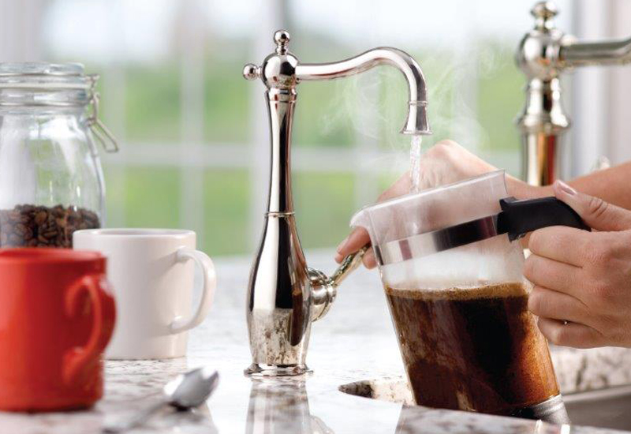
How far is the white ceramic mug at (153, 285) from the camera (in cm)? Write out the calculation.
Endpoints: (73, 248), (196, 248)
True span ≈ 8.6 cm
Span in pixels = 196 − 73 = 123 px
Focal length ≈ 1650 px
Distance = focal length × true span ÷ span in pixels = 1650 × 8.6 ÷ 123 = 115.4 cm
